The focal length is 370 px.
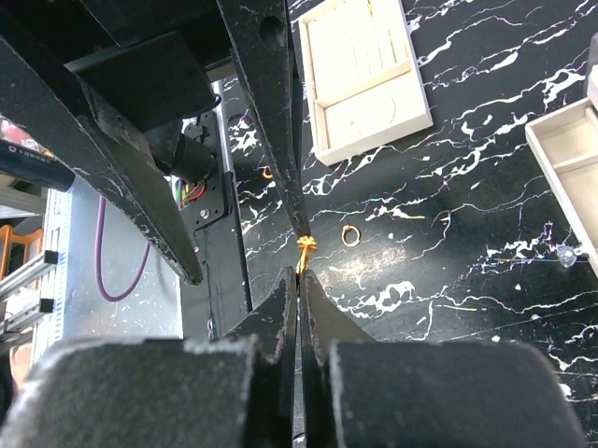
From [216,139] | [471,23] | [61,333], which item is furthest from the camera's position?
[61,333]

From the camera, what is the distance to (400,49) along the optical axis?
1.386 ft

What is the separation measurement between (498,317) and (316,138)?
0.27m

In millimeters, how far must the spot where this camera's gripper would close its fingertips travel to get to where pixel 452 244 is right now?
250

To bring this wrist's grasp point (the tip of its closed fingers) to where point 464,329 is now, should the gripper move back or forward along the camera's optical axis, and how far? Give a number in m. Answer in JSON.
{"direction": "forward", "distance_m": 0.178}

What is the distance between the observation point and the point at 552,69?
0.34m

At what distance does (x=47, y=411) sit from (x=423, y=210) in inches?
14.81

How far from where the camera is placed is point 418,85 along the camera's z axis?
38.4cm

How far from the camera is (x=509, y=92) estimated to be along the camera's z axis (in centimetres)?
35.7

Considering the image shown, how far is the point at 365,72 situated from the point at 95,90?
369mm

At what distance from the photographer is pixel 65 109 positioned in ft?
0.36

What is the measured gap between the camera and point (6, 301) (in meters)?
0.84

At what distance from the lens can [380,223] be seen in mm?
398

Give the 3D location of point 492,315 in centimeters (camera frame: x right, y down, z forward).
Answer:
(16.6, 7.7, 31.8)

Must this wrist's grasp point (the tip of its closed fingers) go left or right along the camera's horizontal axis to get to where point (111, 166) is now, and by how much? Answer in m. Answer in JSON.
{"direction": "left", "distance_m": 0.062}

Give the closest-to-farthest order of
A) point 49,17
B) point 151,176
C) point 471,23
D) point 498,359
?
point 498,359
point 49,17
point 151,176
point 471,23

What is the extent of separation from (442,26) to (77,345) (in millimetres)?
487

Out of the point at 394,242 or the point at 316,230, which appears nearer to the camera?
the point at 394,242

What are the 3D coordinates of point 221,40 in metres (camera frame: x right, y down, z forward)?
(-0.032, -0.073, 0.142)

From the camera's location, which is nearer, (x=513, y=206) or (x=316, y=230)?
(x=513, y=206)

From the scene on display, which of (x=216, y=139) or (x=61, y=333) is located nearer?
(x=216, y=139)

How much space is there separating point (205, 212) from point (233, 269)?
0.10 meters

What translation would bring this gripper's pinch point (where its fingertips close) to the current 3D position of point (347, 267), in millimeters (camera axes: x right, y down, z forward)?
(51, 24, 257)

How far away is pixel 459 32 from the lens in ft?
1.32

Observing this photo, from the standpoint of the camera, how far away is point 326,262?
1.386 feet

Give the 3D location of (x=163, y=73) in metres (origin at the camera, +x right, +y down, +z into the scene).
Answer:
(-0.054, -0.060, 0.142)

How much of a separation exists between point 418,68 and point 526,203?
0.625 ft
